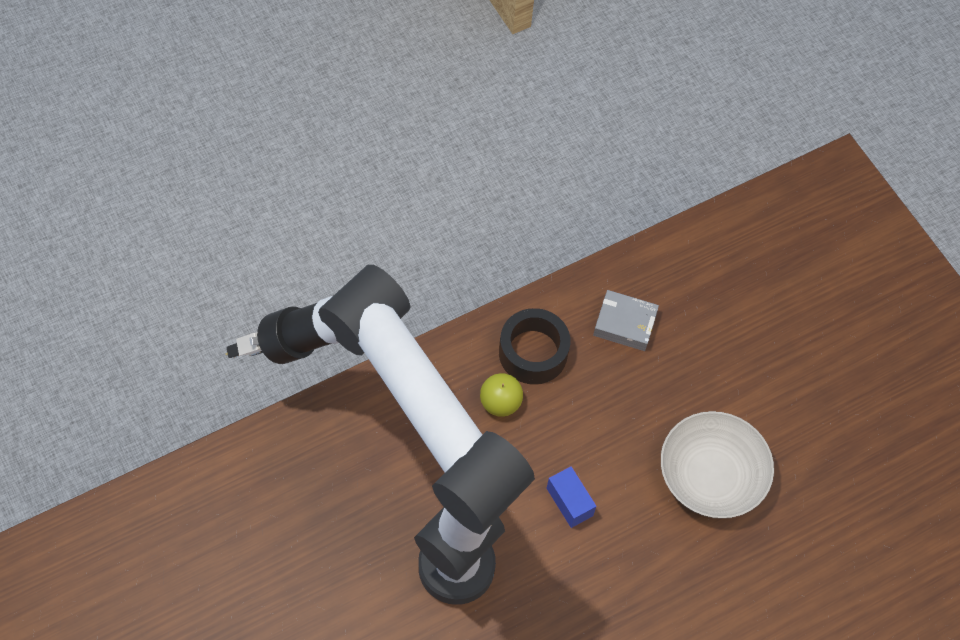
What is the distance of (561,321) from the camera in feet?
7.54

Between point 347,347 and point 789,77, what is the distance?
6.674 ft

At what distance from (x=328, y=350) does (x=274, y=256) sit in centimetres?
27.0

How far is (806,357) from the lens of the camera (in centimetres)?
234.3

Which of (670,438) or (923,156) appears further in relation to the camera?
(923,156)

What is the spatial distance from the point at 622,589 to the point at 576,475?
0.18 m

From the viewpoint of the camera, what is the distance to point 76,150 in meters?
3.52

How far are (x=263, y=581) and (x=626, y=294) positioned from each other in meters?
0.72

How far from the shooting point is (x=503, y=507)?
5.826 ft

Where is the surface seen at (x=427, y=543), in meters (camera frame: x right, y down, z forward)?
(-0.070, 0.298, 1.996)

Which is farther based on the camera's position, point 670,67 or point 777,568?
point 670,67

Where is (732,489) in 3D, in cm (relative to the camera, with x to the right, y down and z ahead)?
(37.7, 25.3, 223.4)

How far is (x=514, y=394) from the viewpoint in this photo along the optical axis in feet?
7.33

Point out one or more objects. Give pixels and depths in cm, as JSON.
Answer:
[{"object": "bowl", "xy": [717, 464], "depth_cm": 225.1}]

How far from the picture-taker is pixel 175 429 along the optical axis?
321.6 centimetres

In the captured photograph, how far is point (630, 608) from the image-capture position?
2150mm

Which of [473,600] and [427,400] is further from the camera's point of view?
[473,600]

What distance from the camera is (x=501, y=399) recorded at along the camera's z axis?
222.8cm
